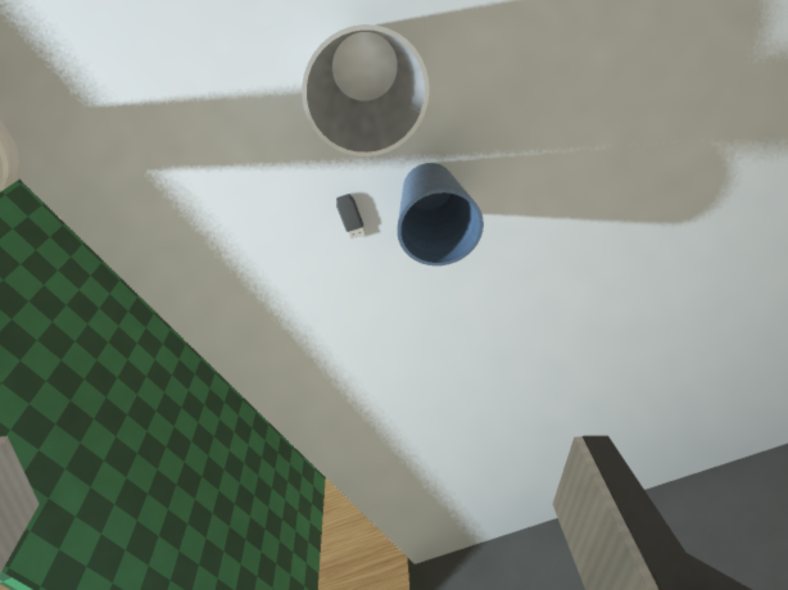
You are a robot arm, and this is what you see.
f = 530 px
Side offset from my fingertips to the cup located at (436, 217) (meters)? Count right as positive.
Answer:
0.093
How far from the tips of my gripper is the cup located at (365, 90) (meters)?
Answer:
0.376
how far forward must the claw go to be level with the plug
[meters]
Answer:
0.373
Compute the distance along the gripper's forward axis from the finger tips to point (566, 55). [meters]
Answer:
0.374
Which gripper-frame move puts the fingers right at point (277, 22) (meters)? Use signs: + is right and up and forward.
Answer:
(-0.041, 0.048, 0.380)
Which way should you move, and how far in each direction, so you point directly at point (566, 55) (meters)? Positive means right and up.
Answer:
(0.185, 0.025)
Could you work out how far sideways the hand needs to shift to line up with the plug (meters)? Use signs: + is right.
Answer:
0.016
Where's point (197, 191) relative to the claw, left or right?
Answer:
left
